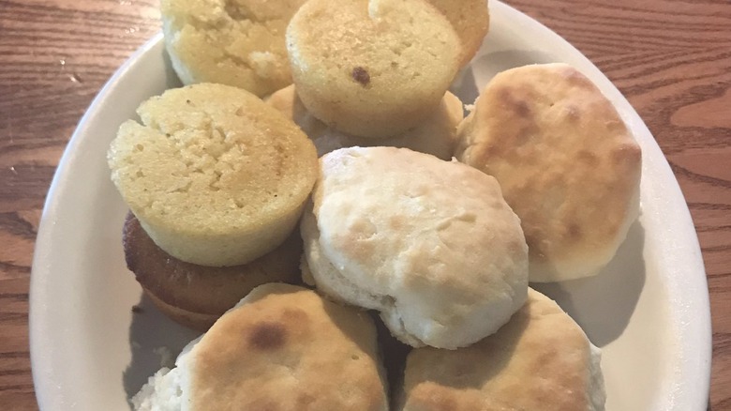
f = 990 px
(1) Identify whichever of the spot at (x=574, y=341) and the spot at (x=82, y=95) lies farther from the camera. Tell me briefly.
Solution: The spot at (x=82, y=95) lies farther out.
(2) Let me know the depth of the round biscuit near (x=415, y=243). Tell me briefly.
Solution: About 0.278 m from the camera.
(3) From this vantage point, how far off is the cracked muffin top near (x=213, y=174)? Tell me briefly.
Solution: Its depth is about 0.295 m.
(4) how far away is the spot at (x=426, y=279) from the camera in this shot
Tell me briefly.
Solution: I'd estimate 0.276 m.
(5) Looking at this photo, what's the depth of the spot at (x=375, y=240)? Tell me briefly.
Solution: 0.279 m from the camera.
